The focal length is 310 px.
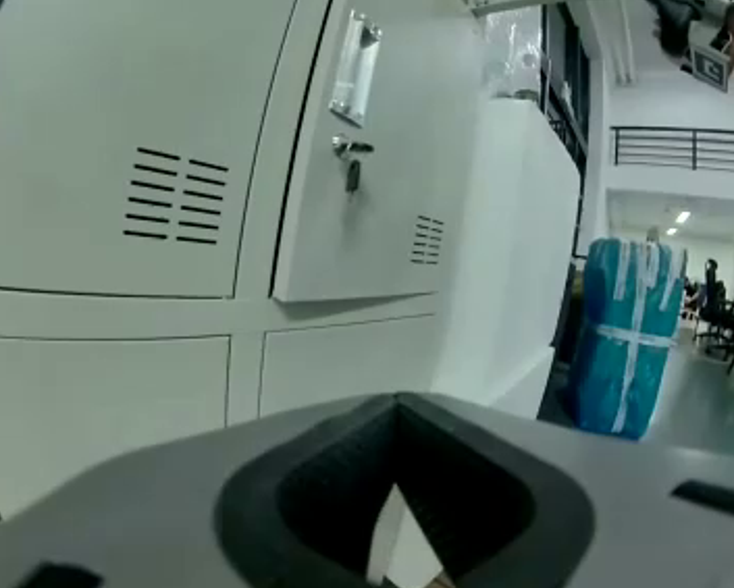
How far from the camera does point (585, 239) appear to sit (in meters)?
4.413

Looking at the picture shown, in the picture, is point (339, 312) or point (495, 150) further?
point (495, 150)

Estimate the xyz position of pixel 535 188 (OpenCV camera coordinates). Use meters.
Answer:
(0.293, -0.178, 0.478)

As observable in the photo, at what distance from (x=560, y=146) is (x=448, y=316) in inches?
17.85

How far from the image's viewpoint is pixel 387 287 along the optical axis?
36.1 centimetres

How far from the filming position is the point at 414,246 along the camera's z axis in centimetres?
37.8

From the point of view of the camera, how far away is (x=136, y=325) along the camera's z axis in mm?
201

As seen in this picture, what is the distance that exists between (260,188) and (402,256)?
18.6cm

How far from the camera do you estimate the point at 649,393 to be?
109.9 cm

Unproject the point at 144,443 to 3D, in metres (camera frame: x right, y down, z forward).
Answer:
(-0.178, 0.126, 0.221)

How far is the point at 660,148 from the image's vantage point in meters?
3.957

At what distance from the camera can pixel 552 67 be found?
2.508 meters

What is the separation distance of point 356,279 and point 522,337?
17.33 inches

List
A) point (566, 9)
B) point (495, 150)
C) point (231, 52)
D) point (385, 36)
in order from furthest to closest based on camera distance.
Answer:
point (566, 9)
point (495, 150)
point (385, 36)
point (231, 52)

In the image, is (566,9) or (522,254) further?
(566,9)

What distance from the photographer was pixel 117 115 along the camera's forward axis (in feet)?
0.502

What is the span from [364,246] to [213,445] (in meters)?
0.259

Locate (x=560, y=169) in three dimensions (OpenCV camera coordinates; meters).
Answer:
(0.424, -0.263, 0.575)

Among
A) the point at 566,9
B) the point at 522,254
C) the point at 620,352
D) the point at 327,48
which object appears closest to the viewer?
the point at 327,48

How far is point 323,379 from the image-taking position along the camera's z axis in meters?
0.336

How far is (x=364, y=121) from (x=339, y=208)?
0.296 feet

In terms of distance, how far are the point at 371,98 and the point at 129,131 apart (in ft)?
0.701

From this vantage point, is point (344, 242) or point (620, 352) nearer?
point (344, 242)
